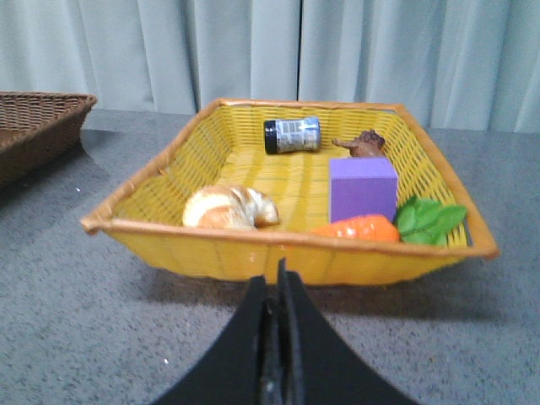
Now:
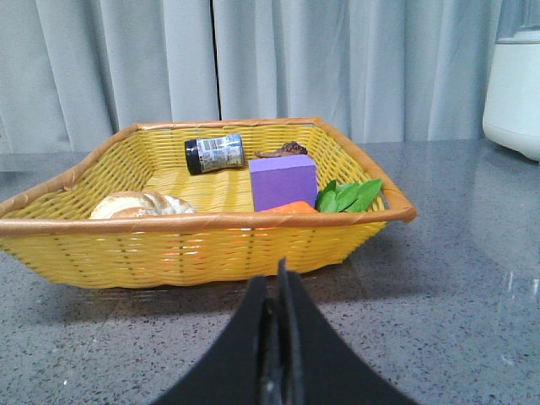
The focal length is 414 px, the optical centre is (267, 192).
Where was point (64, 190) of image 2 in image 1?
[160, 173]
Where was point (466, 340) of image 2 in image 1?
[529, 378]
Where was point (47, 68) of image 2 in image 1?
[138, 31]
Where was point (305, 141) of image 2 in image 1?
[383, 128]
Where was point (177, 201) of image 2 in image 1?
[260, 196]
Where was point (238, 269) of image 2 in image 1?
[315, 276]
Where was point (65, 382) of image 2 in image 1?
[165, 361]
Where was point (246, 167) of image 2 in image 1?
[321, 150]
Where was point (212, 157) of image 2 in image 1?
[289, 140]
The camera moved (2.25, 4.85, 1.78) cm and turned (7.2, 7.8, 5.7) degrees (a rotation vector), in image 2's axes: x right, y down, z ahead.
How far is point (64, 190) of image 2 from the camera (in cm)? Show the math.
In image 1: (160, 173)
Lens distortion: small
Corrected for the turn = (160, 173) rotated by (-7.2, -7.8, -5.7) degrees = (98, 240)
Shift in y = 240 - 190 = 50 px
Pixels from centre = 240 - 192 = 48 px
Depth = (focal length × move down - pixels from centre × move ahead) / shift = (414 × 4.85 - 48 × 1.78) / 50 = (2007.9 - 85.44) / 50 = 1922.46 / 50 = 38.4 cm
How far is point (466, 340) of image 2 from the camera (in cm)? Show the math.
In image 1: (529, 378)
Lens distortion: small
Corrected for the turn = (529, 378) rotated by (-7.2, -7.8, -5.7) degrees = (488, 402)
Shift in y = 402 - 340 = 62 px
Pixels from centre = 402 - 192 = 210 px
Depth = (focal length × move down - pixels from centre × move ahead) / shift = (414 × 4.85 - 210 × 1.78) / 62 = (2007.9 - 373.8) / 62 = 1634.1 / 62 = 26.4 cm
